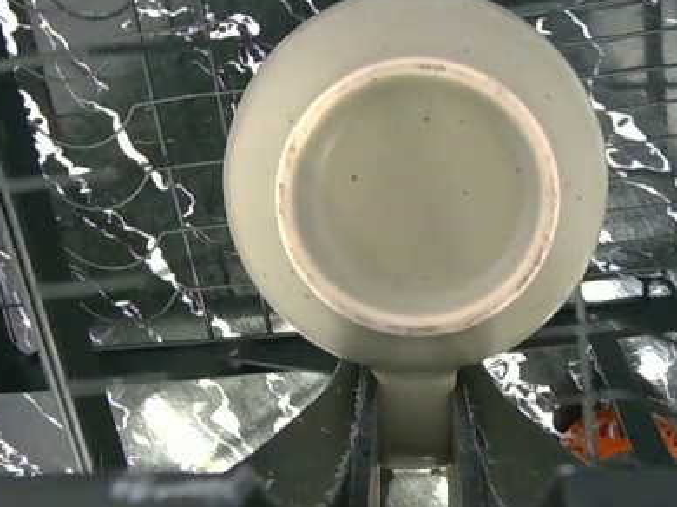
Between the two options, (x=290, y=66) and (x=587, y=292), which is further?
(x=587, y=292)

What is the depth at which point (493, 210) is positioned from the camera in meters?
0.101

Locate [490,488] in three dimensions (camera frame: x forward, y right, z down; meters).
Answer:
(0.068, 0.015, 0.024)

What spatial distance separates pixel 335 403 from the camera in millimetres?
103

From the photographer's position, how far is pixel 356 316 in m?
0.103

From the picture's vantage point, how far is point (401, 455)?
11.9 centimetres

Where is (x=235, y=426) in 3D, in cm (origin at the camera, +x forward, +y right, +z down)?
(45.0, -6.6, 11.2)

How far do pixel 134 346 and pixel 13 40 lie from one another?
192mm

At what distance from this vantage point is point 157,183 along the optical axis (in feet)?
1.367

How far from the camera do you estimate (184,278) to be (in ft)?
1.410

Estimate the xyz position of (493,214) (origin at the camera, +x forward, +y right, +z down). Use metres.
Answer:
(0.101, 0.023, -0.006)

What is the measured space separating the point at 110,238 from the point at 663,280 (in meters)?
0.331

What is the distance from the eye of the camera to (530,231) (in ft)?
0.329

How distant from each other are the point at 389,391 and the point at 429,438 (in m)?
0.011

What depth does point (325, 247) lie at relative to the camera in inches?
4.05

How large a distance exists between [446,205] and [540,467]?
4.2cm

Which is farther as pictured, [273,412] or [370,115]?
[273,412]

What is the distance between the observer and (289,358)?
1.211 feet

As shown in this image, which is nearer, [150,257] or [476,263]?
[476,263]

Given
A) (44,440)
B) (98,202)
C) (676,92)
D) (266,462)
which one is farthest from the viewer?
(44,440)

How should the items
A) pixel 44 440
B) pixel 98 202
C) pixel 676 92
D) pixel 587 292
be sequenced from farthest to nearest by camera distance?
pixel 44 440 → pixel 98 202 → pixel 587 292 → pixel 676 92

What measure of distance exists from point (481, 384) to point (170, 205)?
13.29 inches

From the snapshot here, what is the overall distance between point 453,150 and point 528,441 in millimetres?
43
